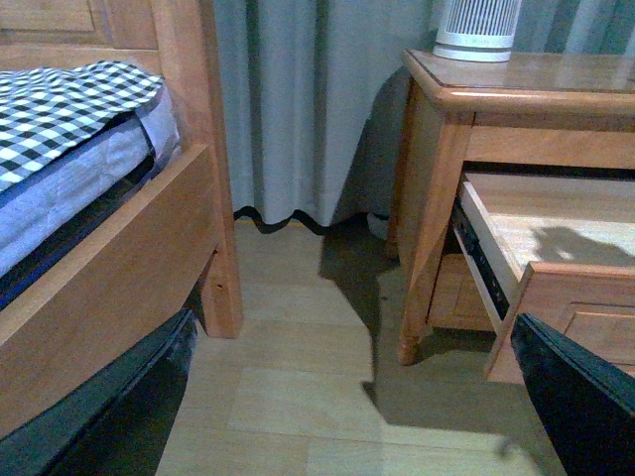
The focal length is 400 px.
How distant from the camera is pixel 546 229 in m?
0.42

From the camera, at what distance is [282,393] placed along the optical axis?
2.187ft

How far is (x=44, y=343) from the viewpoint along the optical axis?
260mm

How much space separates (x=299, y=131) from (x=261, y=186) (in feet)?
0.58

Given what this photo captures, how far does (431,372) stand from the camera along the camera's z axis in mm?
708

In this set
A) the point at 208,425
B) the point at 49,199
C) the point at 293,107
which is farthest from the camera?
the point at 293,107

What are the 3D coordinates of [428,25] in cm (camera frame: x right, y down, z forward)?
(23.2, -45.6, 82.0)

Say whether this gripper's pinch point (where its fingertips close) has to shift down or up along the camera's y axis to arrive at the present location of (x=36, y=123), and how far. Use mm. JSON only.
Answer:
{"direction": "up", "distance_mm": 123}

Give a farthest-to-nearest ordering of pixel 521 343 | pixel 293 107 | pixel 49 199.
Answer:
pixel 293 107, pixel 49 199, pixel 521 343

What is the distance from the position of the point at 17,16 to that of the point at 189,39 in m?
0.22

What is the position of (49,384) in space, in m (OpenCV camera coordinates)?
(-0.181, 0.095, 0.265)

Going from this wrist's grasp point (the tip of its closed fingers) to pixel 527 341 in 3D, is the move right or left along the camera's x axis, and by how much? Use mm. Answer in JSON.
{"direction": "right", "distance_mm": 41}

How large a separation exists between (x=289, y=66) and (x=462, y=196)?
563mm

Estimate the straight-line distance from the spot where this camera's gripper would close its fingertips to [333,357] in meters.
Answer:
0.66

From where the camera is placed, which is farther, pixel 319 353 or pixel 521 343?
pixel 319 353

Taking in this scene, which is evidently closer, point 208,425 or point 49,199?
point 49,199

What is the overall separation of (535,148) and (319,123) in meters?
0.56

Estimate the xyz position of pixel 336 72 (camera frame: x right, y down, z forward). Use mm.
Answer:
(43, -371, 856)

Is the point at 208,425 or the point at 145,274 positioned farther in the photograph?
the point at 208,425

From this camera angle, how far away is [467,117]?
467 millimetres

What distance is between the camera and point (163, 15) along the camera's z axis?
0.46m

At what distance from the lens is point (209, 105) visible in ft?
1.71

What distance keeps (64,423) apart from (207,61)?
20.43 inches

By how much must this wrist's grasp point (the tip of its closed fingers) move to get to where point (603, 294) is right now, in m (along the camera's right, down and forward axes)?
(0.195, 0.015, 0.178)

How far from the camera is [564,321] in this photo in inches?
11.63

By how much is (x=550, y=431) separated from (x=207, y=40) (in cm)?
54.5

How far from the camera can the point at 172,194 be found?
0.45 metres
